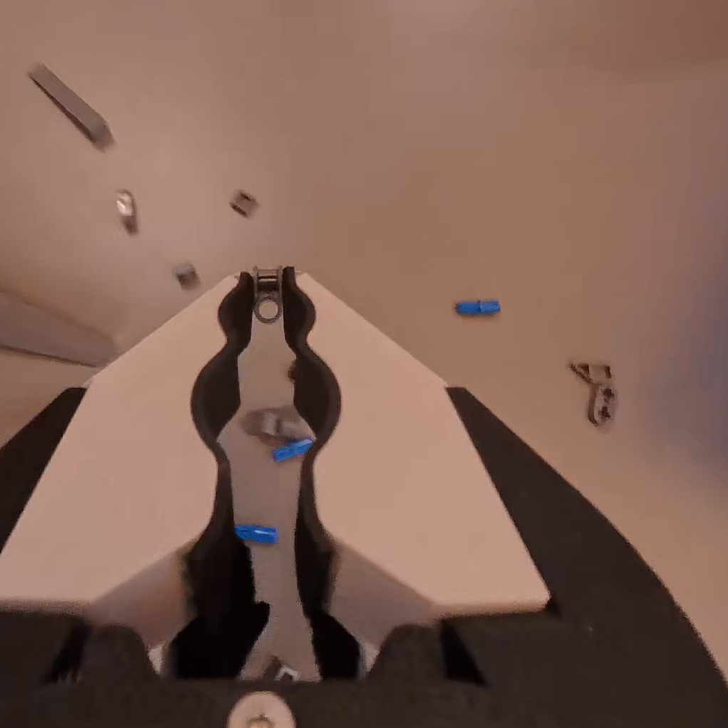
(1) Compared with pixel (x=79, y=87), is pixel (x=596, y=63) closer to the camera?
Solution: no
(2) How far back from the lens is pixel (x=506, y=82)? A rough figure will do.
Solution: 263 millimeters
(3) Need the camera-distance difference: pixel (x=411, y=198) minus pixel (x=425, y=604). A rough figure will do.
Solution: 177 millimeters
